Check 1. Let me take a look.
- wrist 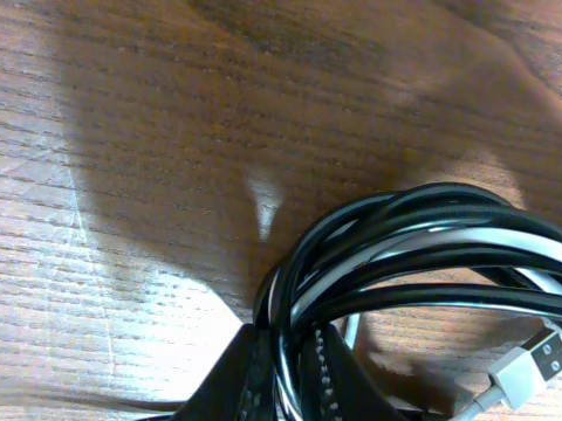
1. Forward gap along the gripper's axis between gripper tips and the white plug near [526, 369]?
0.8 cm.
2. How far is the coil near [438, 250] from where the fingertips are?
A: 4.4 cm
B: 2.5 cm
A: 4.4 cm
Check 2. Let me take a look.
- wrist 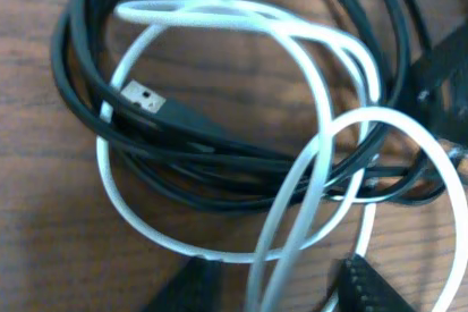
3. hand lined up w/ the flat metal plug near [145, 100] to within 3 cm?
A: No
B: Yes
A: No
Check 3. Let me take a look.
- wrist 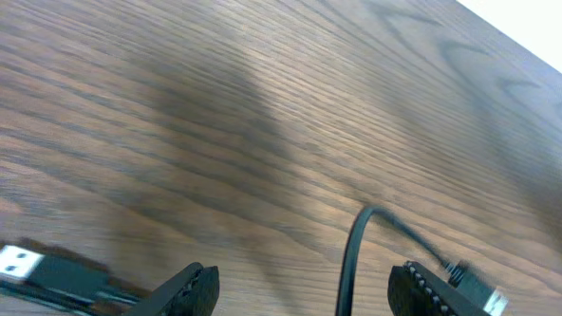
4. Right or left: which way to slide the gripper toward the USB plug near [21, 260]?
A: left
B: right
A: left
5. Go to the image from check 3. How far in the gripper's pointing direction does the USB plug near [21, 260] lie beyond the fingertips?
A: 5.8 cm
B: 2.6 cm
B: 2.6 cm
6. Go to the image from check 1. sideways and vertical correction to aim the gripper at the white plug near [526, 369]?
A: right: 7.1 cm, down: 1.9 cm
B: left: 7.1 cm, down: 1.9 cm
A: right: 7.1 cm, down: 1.9 cm
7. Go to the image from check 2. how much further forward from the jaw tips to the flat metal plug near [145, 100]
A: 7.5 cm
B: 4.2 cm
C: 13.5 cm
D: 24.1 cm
B: 4.2 cm
